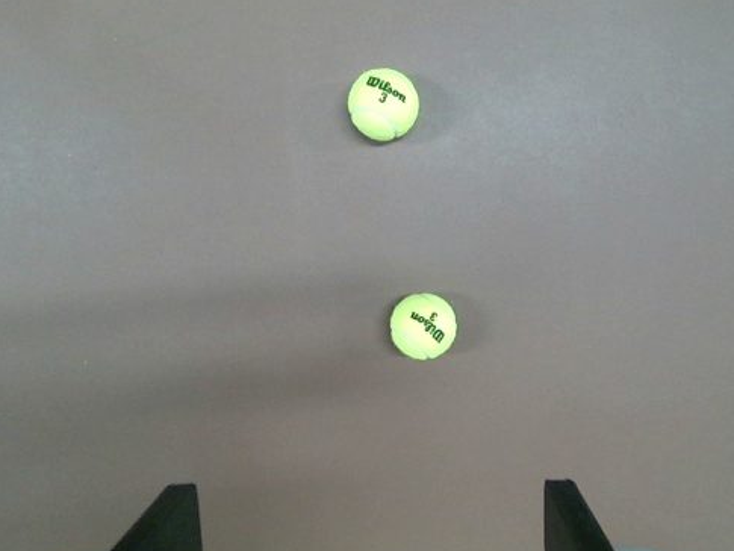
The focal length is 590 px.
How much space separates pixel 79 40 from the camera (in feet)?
2.05

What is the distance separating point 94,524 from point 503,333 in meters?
0.53

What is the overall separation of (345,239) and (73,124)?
1.020 feet

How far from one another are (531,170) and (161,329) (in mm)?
441

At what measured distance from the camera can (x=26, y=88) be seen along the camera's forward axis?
0.64m

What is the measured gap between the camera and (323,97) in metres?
0.61

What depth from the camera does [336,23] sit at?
0.60 metres

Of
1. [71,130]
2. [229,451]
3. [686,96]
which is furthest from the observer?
[229,451]

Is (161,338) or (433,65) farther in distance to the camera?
(161,338)

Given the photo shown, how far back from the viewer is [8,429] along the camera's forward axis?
698 mm

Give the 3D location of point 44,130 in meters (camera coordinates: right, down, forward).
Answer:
(-0.339, -0.153, 0.642)

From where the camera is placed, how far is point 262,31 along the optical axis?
2.000 feet

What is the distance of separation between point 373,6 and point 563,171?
260mm

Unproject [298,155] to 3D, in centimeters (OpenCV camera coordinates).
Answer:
(-7.1, -12.7, 62.6)

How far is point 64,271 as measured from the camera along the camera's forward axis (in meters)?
0.67

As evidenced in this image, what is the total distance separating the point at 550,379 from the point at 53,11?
0.65m

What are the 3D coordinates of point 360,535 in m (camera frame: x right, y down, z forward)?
(-0.006, 0.305, 0.687)

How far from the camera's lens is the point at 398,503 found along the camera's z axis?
67.7 cm

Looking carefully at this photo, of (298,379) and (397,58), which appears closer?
(397,58)

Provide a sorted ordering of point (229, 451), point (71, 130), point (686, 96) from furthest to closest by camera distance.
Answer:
1. point (229, 451)
2. point (71, 130)
3. point (686, 96)

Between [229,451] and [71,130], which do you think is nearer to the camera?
[71,130]

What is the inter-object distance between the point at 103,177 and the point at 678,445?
0.70m

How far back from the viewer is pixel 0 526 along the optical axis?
0.72m
